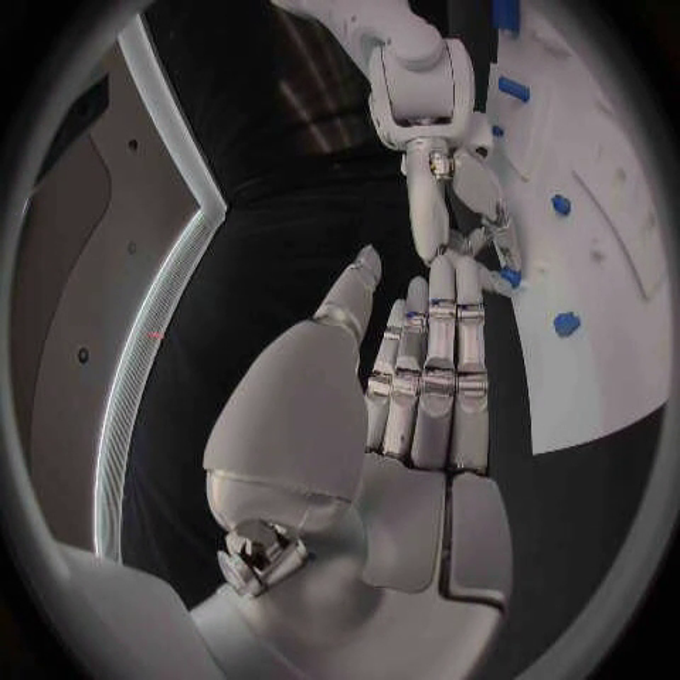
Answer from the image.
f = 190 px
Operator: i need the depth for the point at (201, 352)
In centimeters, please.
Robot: 94.9 centimeters
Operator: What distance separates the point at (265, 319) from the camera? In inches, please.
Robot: 36.5 inches
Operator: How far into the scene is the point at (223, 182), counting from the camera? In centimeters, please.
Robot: 126.0 centimeters
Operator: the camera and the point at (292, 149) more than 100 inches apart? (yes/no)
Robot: No
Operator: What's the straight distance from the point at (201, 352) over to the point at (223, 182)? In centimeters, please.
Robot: 120.3 centimeters
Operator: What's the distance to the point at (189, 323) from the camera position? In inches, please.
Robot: 41.7 inches
